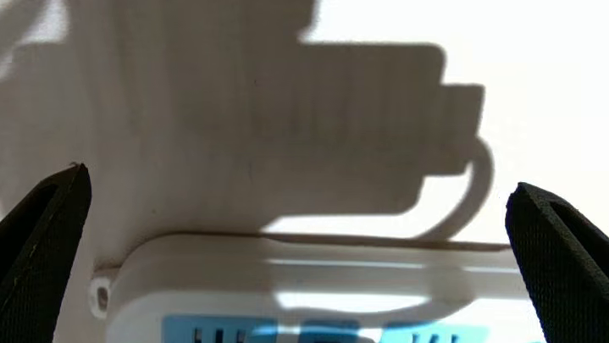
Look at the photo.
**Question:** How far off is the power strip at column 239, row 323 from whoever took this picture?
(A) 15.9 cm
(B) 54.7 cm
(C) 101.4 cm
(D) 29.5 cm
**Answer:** A

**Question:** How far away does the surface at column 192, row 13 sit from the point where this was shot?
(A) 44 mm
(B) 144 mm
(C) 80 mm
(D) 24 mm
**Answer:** B

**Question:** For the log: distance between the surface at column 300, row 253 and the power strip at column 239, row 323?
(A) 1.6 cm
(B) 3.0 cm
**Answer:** B

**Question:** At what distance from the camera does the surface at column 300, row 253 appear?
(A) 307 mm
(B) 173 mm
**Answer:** B

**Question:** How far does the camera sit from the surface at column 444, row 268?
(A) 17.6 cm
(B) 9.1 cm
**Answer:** A

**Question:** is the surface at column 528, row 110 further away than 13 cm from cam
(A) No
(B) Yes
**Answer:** B

